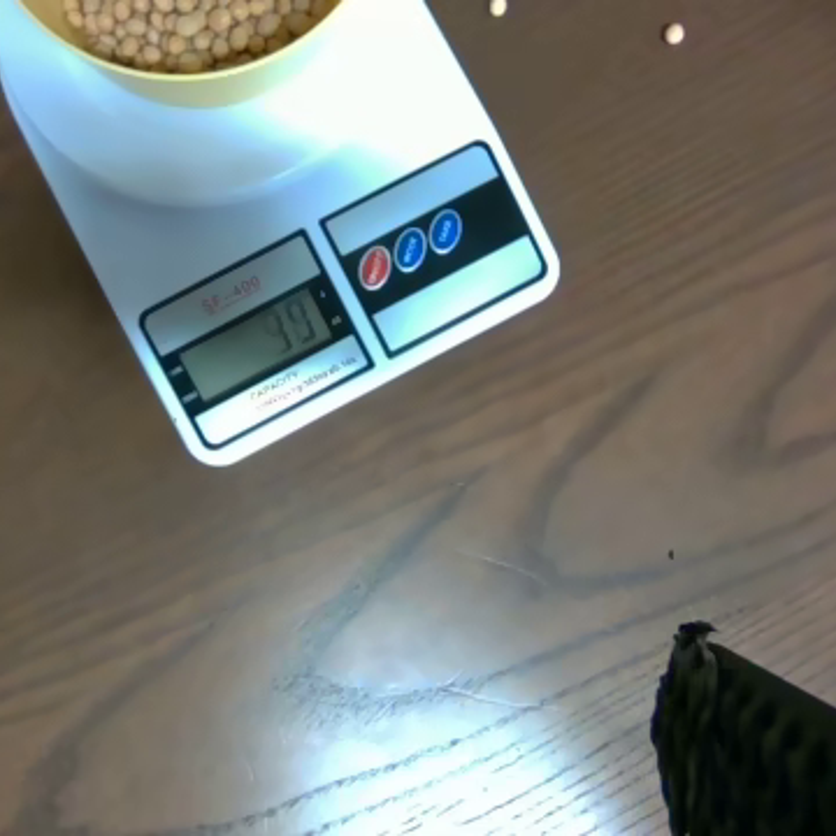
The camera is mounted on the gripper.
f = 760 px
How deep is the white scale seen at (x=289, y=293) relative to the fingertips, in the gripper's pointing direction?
Something like 19.0 centimeters.
